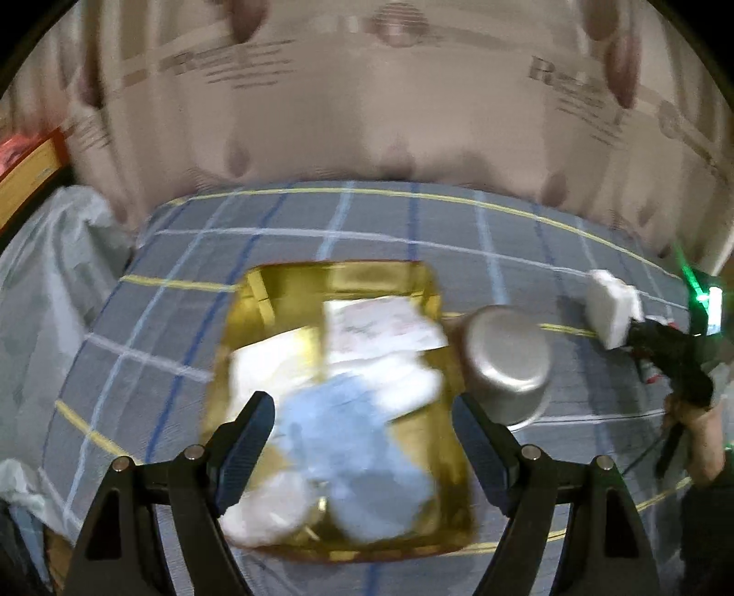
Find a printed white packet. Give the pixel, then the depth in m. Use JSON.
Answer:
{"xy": [380, 321], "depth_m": 0.223}

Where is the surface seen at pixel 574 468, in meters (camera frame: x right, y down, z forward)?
(0.068, 0.049, 0.061)

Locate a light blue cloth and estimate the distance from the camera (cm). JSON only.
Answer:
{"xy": [348, 440], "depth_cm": 15.3}

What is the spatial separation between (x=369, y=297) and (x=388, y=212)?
164 millimetres

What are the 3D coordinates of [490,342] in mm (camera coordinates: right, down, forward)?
(102, 21, 208)

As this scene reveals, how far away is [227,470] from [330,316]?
208mm

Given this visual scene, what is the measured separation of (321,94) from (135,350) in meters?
0.41

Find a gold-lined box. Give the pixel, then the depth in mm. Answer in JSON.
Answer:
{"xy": [275, 284], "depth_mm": 267}

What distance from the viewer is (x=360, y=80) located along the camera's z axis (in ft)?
0.94

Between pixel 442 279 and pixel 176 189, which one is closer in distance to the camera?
pixel 442 279

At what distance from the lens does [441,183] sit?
16.04 inches

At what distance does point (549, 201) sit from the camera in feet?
1.28

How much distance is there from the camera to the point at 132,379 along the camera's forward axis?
0.22m

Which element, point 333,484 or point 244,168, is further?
point 244,168

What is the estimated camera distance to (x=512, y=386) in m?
0.19

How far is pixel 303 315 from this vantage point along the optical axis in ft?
0.88

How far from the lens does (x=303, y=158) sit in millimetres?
403

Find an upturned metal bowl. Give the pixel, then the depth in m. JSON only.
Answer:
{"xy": [504, 361], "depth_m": 0.197}

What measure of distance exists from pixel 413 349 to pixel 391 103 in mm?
343

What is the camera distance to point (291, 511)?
137mm

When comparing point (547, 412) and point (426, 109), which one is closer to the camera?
point (547, 412)
